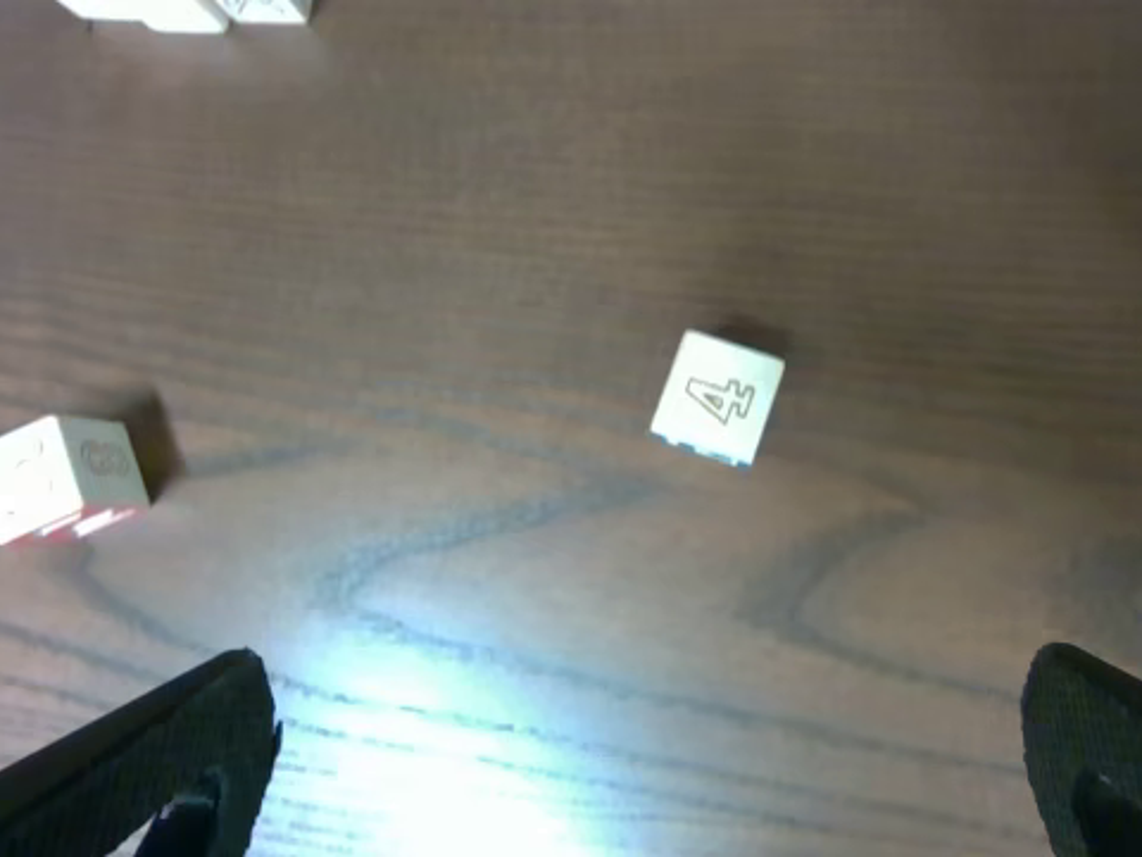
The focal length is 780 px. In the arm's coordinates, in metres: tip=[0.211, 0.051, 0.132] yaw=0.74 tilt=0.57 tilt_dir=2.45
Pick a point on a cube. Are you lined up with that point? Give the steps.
Cube: at (58, 472)
Where the gripper would land: (679, 602)
Gap right in the image ≈ -0.186 m
Gap up in the image ≈ 0.037 m
Image right, in the arm's axes = (cos(yaw), sin(yaw)) = (cos(0.74), sin(0.74)) = (0.738, 0.674)
Image up, in the arm's axes = (-sin(yaw), cos(yaw)) = (-0.674, 0.738)
Move = gap right · image right + gap up · image up = -0.186 · (0.738, 0.674) + 0.037 · (-0.674, 0.738) = (-0.162, -0.098) m
New position = tip + move = (0.211, 0.051) + (-0.162, -0.098) = (0.049, -0.047) m
Length of the move = √((-0.162)² + (-0.098)²) = 0.189 m
Lined up (within 0.02 m)? 0.189 ≥ 0.02, so no
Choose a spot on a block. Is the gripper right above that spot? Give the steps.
Block: at (724, 377)
Where the gripper would land: (679, 602)
Gap right in the image ≈ 0.013 m
Gap up in the image ≈ 0.064 m
Image right, in the arm's axes = (cos(yaw), sin(yaw)) = (cos(0.74), sin(0.74)) = (0.738, 0.674)
Image up, in the arm's axes = (-sin(yaw), cos(yaw)) = (-0.674, 0.738)
Move = gap right · image right + gap up · image up = 0.013 · (0.738, 0.674) + 0.064 · (-0.674, 0.738) = (-0.034, 0.056) m
New position = tip + move = (0.211, 0.051) + (-0.034, 0.056) = (0.177, 0.107) m
Length of the move = √((-0.034)² + 0.056²) = 0.066 m
Lined up (within 0.02 m)? 0.066 ≥ 0.02, so no
